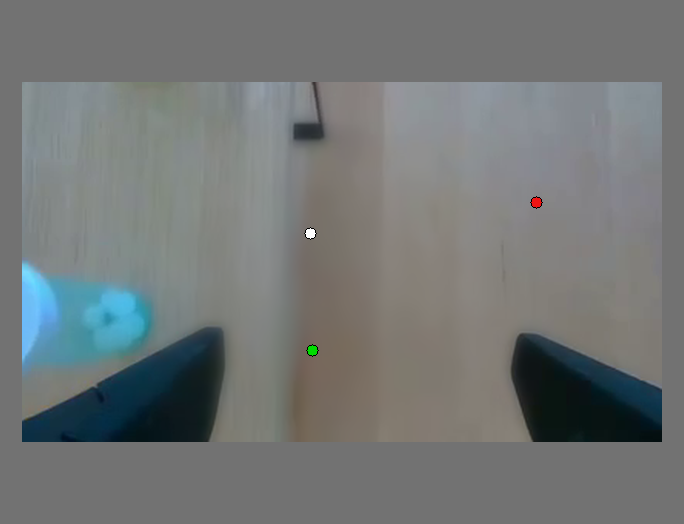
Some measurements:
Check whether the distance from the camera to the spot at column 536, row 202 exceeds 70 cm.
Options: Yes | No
No

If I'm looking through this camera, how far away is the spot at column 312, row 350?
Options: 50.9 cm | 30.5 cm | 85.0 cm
30.5 cm

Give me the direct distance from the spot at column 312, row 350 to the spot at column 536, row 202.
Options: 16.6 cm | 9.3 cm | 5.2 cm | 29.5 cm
16.6 cm

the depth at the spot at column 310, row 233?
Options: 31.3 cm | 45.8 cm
31.3 cm

